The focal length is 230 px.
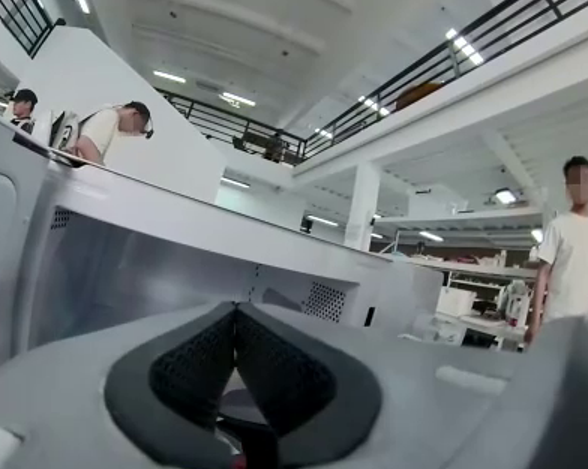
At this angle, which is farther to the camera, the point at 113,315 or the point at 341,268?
the point at 113,315

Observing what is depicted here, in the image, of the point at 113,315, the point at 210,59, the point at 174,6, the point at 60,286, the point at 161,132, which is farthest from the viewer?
the point at 210,59

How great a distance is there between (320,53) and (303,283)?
623.9 centimetres

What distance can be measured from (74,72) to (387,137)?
4735 millimetres

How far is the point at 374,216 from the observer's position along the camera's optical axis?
3.057 meters

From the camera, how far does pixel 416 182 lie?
156.02 inches

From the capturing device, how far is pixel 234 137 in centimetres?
453.5

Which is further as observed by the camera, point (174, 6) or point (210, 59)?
point (210, 59)

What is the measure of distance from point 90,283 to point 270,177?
16.023ft

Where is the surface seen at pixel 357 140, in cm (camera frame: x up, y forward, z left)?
(138.3, 325.8, -100.2)

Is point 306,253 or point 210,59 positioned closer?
point 306,253

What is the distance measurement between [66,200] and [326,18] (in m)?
5.955

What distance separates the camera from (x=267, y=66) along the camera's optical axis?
5080 millimetres

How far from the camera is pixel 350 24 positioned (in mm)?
3816

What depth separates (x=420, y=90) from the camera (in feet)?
8.505

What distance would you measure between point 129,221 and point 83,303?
0.266 m

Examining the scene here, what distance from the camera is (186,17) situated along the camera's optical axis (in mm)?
3470

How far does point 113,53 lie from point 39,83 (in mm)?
1305

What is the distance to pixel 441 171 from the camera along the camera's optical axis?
3.381 m

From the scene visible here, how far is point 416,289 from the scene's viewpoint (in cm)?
28.8

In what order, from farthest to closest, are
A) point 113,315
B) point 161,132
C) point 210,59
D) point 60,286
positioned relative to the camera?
point 210,59 → point 161,132 → point 113,315 → point 60,286

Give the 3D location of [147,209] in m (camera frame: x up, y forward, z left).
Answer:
(0.015, 0.131, 0.098)

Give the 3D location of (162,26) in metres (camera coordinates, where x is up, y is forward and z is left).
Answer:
(5.295, 3.605, 3.094)
